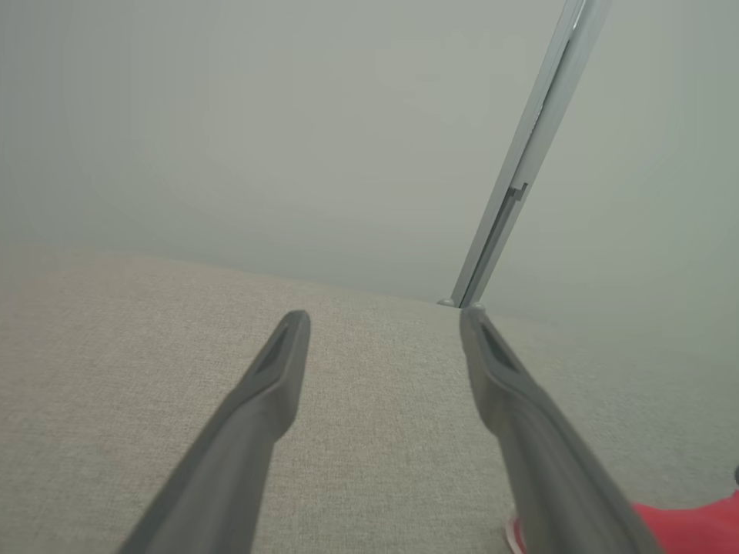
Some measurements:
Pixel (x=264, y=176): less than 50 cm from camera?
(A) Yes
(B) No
(B) No
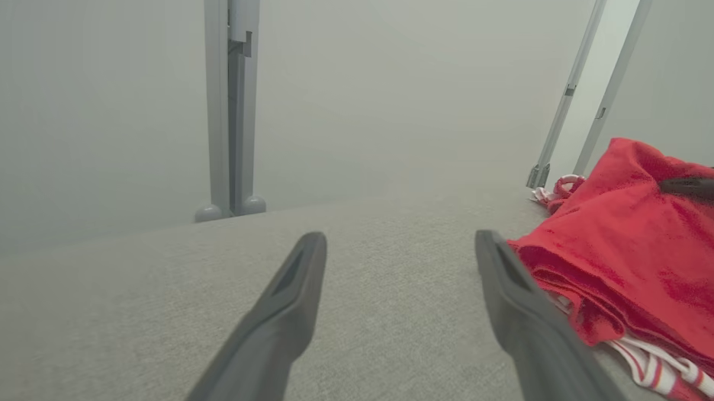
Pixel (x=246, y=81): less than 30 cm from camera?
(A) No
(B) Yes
(A) No
